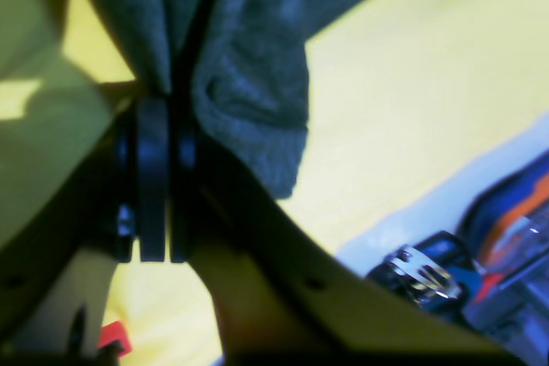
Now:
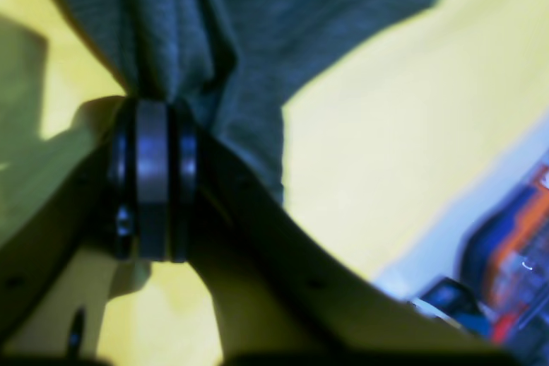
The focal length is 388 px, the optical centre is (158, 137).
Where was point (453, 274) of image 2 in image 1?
[454, 230]
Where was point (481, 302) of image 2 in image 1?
[475, 260]
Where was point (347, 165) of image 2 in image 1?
[376, 106]
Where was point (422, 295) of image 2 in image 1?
[417, 244]
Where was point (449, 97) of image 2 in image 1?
[504, 43]
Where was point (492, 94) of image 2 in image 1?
out of view
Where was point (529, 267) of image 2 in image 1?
[534, 233]
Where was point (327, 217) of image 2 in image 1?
[343, 160]
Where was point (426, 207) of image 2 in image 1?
[446, 161]
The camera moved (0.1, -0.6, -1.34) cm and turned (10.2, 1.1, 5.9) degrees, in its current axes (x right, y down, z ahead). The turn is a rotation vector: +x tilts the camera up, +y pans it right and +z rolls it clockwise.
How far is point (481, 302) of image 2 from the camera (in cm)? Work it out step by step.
In image 1: (475, 260)
Lens distortion: small
Without the rotation = (475, 260) rotated by (-10.2, -1.1, -5.9) degrees = (499, 303)
Disparity in x = 499 - 481 = 18 px
Pixels from centre = 499 - 158 = 341 px
Depth = (focal length · move right - pixels from centre · move ahead) / disparity = (388 · 0.1 - 341 · (-1.34)) / 18 = (38.8 - (-456.94)) / 18 = 495.74 / 18 = 27.5 cm
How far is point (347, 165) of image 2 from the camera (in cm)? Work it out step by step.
In image 1: (376, 106)
Lens distortion: small
Without the rotation = (376, 106) rotated by (-10.2, -1.1, -5.9) degrees = (365, 153)
Disparity in x = 365 - 347 = 18 px
Pixels from centre = 365 - 158 = 207 px
Depth = (focal length · move right - pixels from centre · move ahead) / disparity = (388 · 0.1 - 207 · (-1.34)) / 18 = (38.8 - (-277.38)) / 18 = 316.18 / 18 = 17.6 cm
